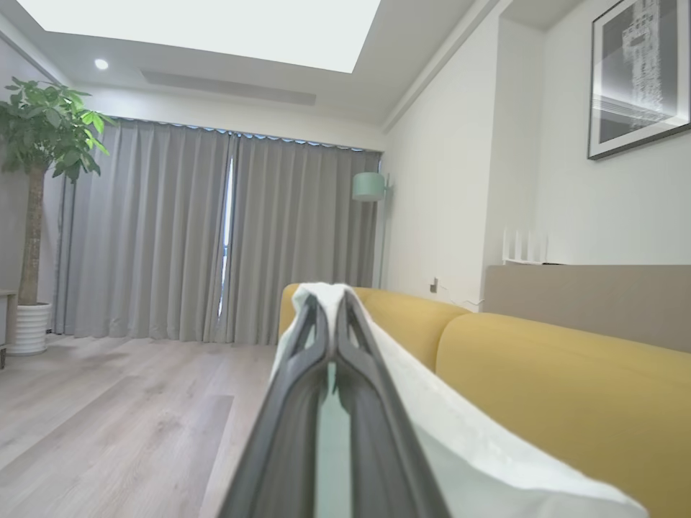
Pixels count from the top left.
Prompt: What's the camera's distance to the point at (51, 332) (metres)?
Response: The range from the camera to the point at (51, 332) is 2.91 meters.

Prompt: Now find how far the point at (191, 488) is from the point at (177, 425). Answer in metres.
Response: Taking depth into account, the point at (177, 425) and the point at (191, 488) are 0.51 meters apart.

Prompt: Camera-to-point at (272, 26) range (metres)?
Response: Relative to the camera, the point at (272, 26) sits at a depth of 2.33 meters.

